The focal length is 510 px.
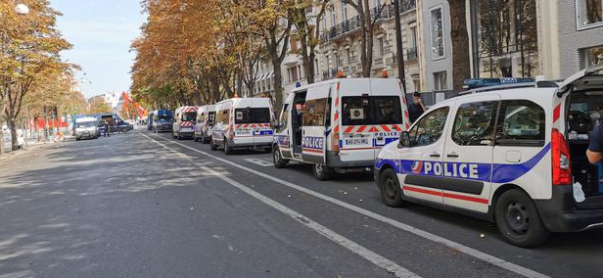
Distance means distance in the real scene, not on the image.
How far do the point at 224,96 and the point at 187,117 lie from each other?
1870 cm

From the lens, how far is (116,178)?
13.2 m

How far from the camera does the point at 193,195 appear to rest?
9.80 meters

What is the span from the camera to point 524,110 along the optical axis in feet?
17.8

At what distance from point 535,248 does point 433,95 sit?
1320cm

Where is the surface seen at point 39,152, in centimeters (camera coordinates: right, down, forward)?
(-1598, 81, 3137)

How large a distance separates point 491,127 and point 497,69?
57.8 ft

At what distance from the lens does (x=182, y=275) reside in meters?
4.91

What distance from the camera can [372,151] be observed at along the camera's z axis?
34.4 feet

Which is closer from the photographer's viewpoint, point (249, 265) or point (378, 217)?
point (249, 265)

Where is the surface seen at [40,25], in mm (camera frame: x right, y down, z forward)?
(-14908, -6462, 29313)

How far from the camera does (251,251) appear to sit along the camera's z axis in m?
5.67

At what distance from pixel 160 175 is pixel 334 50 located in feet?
92.2

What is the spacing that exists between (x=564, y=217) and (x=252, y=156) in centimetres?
1459

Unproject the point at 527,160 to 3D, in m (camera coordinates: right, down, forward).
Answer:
(2.30, 0.21, 5.22)

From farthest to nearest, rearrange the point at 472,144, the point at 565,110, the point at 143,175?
the point at 143,175 > the point at 472,144 > the point at 565,110

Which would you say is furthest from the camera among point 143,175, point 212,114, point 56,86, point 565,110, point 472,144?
point 56,86

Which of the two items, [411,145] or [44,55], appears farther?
[44,55]

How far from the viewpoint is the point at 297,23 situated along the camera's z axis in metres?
20.1

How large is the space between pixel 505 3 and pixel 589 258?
18.5m

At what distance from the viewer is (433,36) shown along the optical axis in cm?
2713

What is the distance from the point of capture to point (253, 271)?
494cm

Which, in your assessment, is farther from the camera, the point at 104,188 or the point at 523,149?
the point at 104,188
